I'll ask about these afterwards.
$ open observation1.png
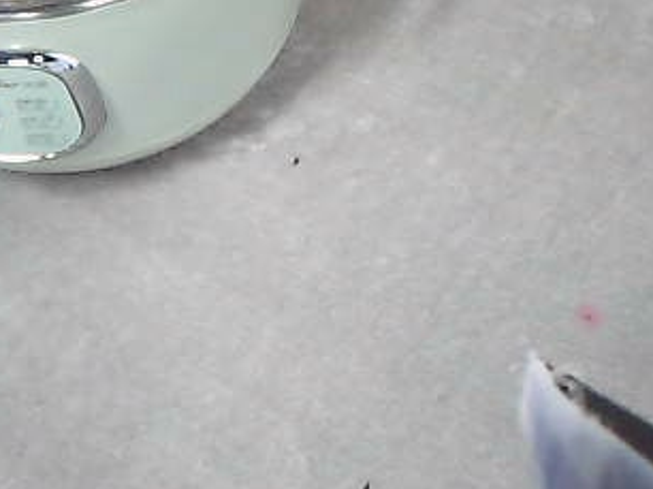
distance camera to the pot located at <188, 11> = 39 centimeters
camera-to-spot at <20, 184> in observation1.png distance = 47 centimeters
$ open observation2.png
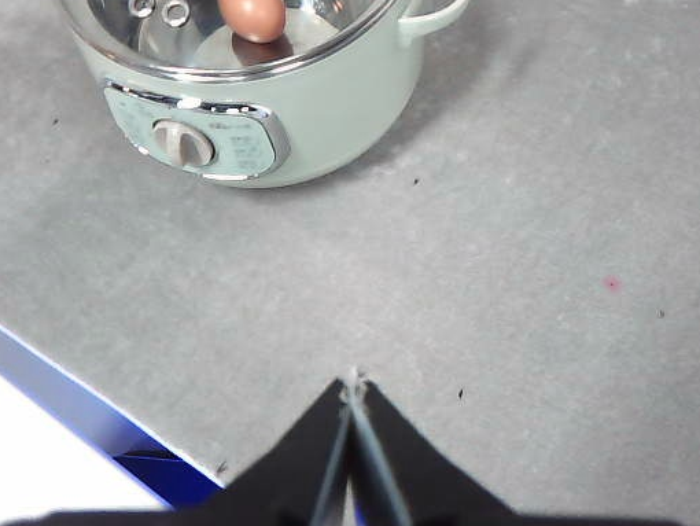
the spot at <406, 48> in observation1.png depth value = 52 centimeters
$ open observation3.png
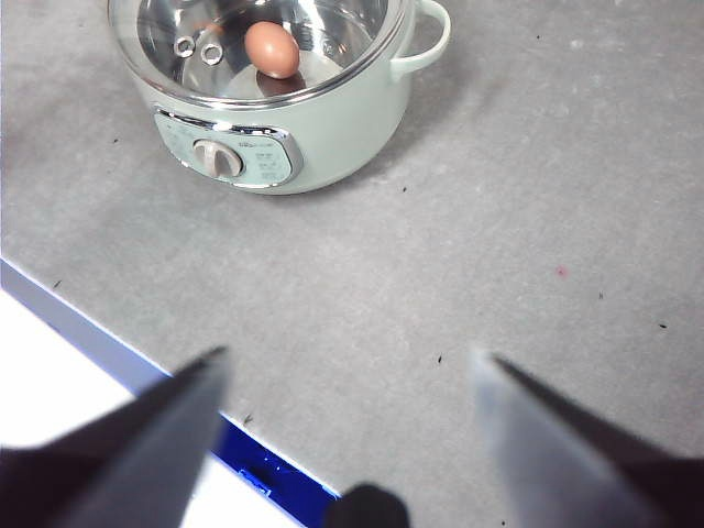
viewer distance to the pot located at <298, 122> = 37 centimeters
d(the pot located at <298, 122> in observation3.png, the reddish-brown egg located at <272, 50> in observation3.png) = 10 centimeters
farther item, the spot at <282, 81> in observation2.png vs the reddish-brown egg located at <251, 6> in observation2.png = the reddish-brown egg located at <251, 6> in observation2.png
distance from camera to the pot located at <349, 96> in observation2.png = 40 centimeters
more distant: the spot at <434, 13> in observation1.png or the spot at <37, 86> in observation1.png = the spot at <434, 13> in observation1.png
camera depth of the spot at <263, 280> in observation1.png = 46 centimeters
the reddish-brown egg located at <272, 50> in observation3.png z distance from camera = 43 centimeters
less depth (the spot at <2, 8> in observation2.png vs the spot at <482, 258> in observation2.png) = the spot at <482, 258> in observation2.png
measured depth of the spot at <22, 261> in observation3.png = 46 centimeters
